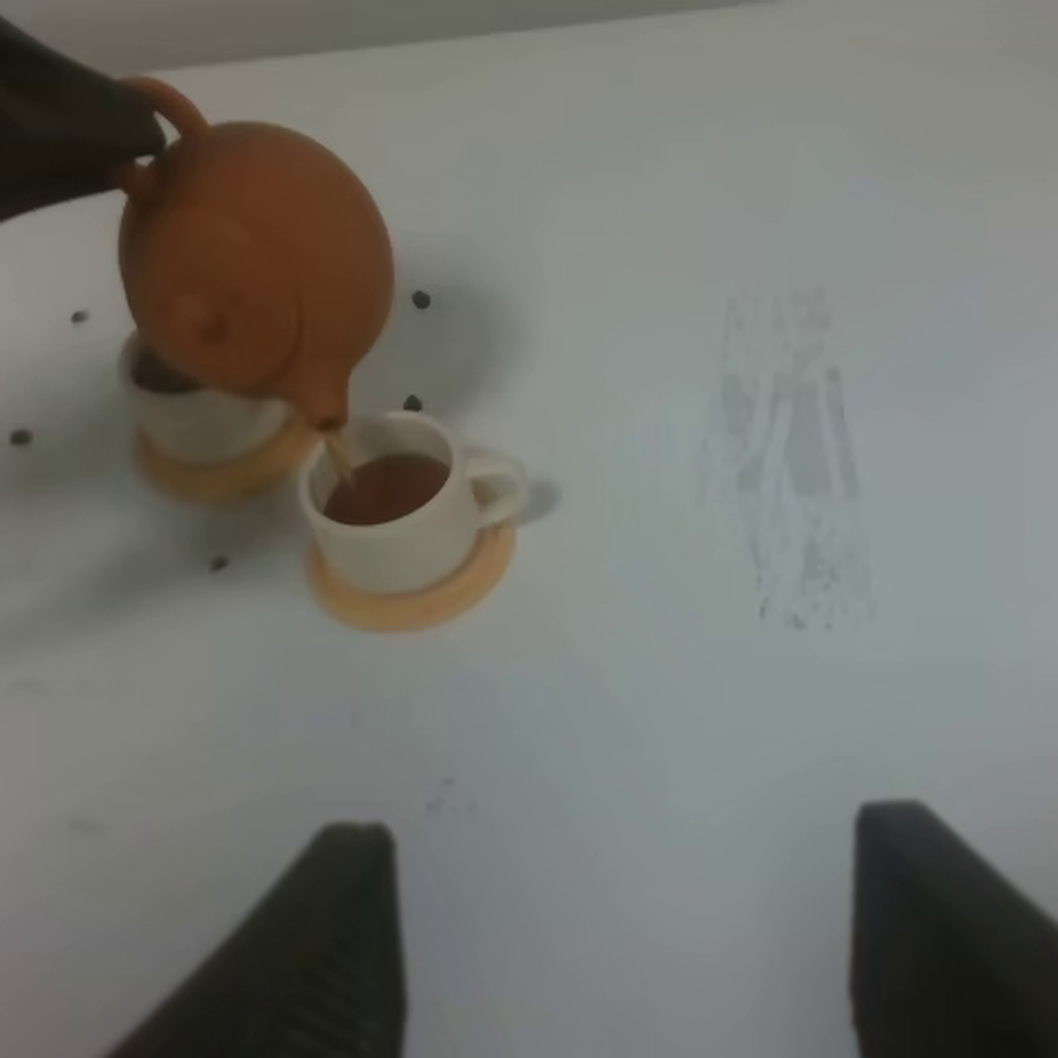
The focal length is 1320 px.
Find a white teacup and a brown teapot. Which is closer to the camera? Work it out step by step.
White teacup: at (391, 503), depth ~ 45.4 cm
Brown teapot: at (258, 247), depth ~ 36.2 cm
Comparison: 36.2 < 45.4
Closer to the camera: brown teapot
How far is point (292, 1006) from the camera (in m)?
0.09
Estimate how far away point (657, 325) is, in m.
0.53
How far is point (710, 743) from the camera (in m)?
0.40
